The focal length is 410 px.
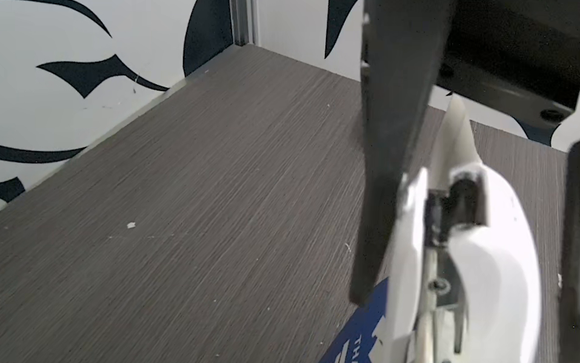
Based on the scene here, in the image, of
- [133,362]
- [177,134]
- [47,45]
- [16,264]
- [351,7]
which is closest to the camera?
[133,362]

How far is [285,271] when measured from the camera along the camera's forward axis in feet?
1.362

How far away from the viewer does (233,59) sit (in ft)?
2.376

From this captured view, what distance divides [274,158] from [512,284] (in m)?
0.481

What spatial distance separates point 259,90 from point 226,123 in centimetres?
9.6

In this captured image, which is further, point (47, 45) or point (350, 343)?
point (47, 45)

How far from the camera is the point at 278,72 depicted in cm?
70.9

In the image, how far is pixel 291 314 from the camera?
1.247 feet

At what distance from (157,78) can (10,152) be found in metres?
0.206

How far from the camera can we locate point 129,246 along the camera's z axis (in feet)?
1.459

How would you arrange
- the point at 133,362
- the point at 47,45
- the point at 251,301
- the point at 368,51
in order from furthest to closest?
1. the point at 47,45
2. the point at 251,301
3. the point at 133,362
4. the point at 368,51

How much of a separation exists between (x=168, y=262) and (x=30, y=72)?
0.227 m

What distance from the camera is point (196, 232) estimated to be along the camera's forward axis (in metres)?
0.455

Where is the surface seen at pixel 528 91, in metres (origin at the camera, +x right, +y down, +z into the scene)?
(0.070, -0.026, 0.108)

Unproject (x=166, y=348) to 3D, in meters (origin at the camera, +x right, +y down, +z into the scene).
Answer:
(-0.094, 0.127, 0.365)

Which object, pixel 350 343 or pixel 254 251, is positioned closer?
pixel 350 343

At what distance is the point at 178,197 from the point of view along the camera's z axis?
1.616 feet

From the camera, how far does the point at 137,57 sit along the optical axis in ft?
2.007

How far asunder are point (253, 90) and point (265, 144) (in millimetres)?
130

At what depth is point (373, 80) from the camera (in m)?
0.088

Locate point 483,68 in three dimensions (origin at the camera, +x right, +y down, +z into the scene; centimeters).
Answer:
(5.6, -3.1, 11.1)

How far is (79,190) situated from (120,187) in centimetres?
3.6

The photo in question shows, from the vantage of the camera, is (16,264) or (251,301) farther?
(16,264)
